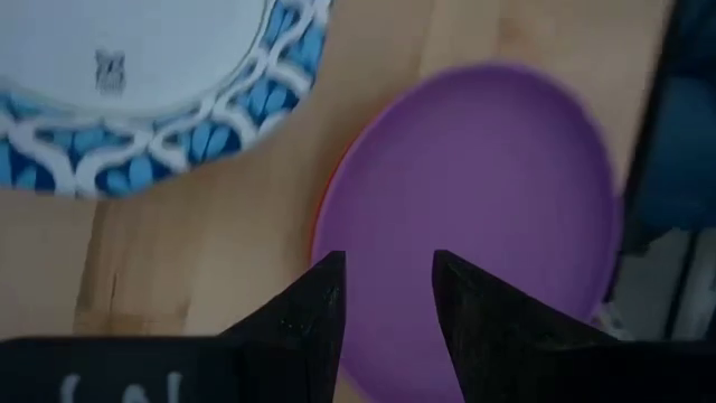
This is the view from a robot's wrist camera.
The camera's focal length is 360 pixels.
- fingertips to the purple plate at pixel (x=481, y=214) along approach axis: 12 centimetres
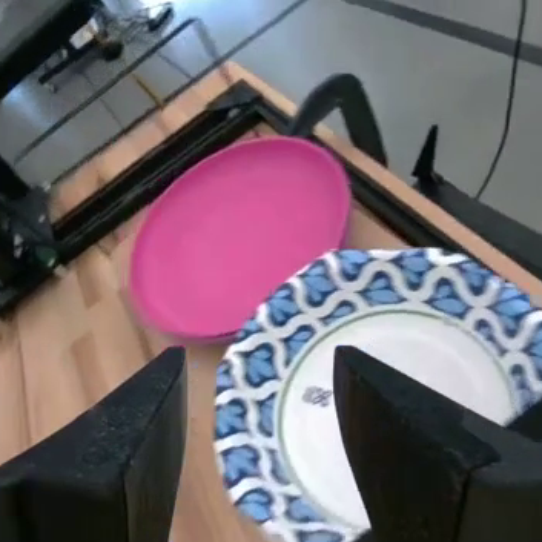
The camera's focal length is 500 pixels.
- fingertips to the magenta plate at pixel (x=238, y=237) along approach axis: 31 centimetres
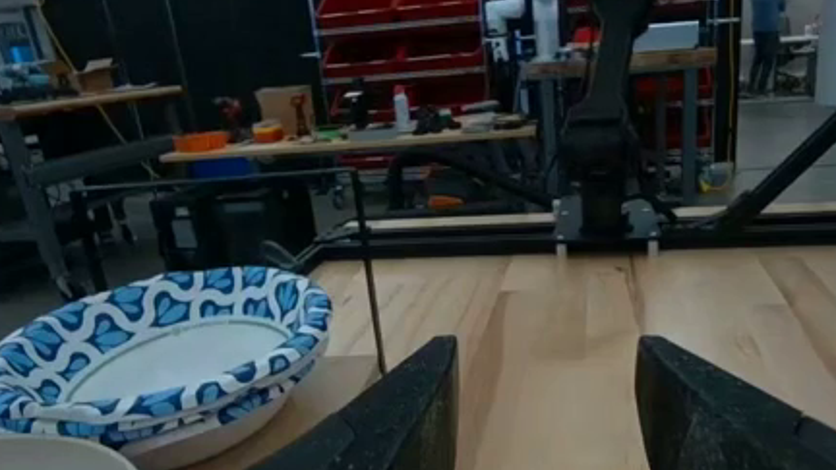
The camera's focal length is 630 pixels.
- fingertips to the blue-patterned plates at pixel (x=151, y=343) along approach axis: 28 centimetres
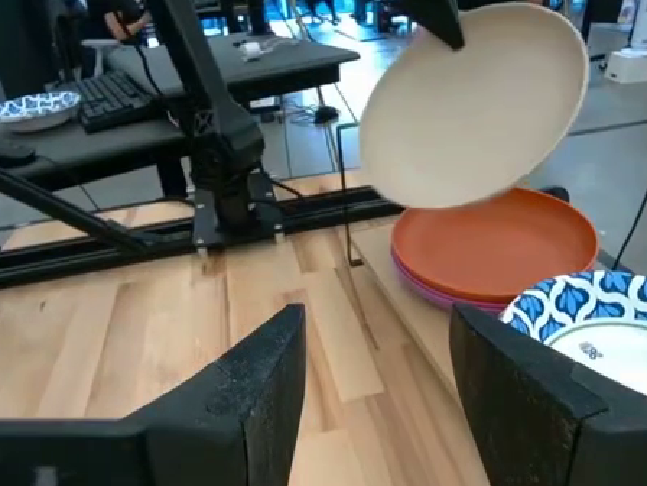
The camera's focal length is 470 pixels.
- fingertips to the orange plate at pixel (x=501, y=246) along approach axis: 36 centimetres
